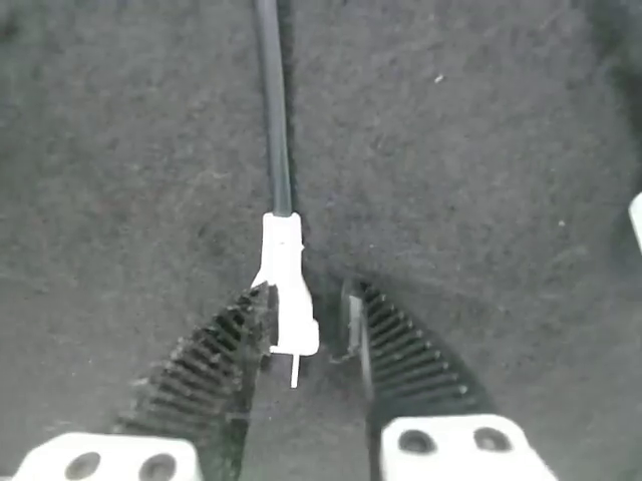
How far is point (449, 412) from where the picture was taken (meters)? Leave out the unit.
0.084
What's the depth of point (337, 291) in this frame (meters)? Leave out the unit.
0.128
What's the z-distance of point (514, 224) from the camera (meters)? Leave out the unit.
0.116
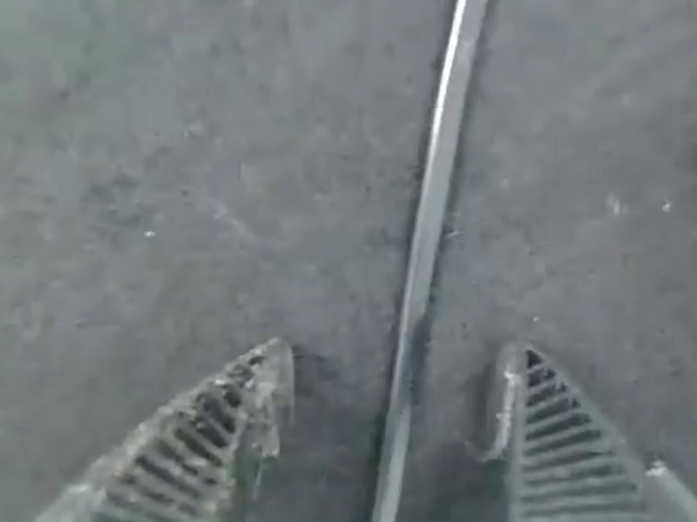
How far is point (387, 363) from where the picture was taken (meters)? Leave out the unit.
0.128
What's the depth of point (30, 94) in this frame (meters)? Leave out the unit.
0.116
What's the z-distance of point (212, 224) from the camera (meters)? Leave out the unit.
0.122
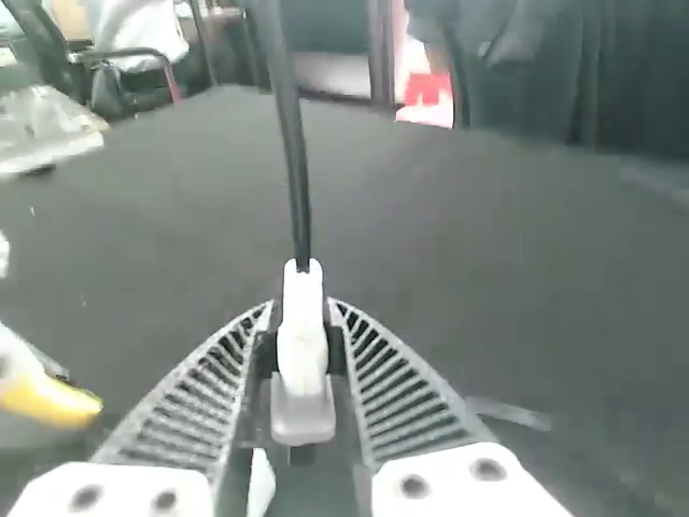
How far is point (659, 381) from where the picture was taken (meters)? Leave out the unit.
0.221
What's the depth of point (318, 494) in this frame (meters)? Leave out the unit.
0.196
What's the z-distance of point (521, 248) from the camera (meters)? Leave out the unit.
0.319
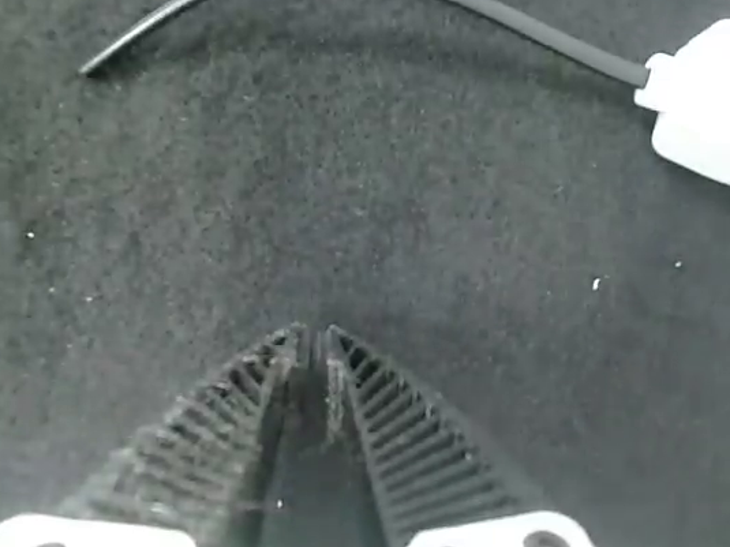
How far is point (101, 172) from where the picture was taken (meters)? Leave out the unit.
0.136
What's the depth of point (317, 504) in this frame (meters)? Leave out the unit.
0.134
What's the z-distance of point (562, 424) from the camera (meters)? Leave out the unit.
0.138
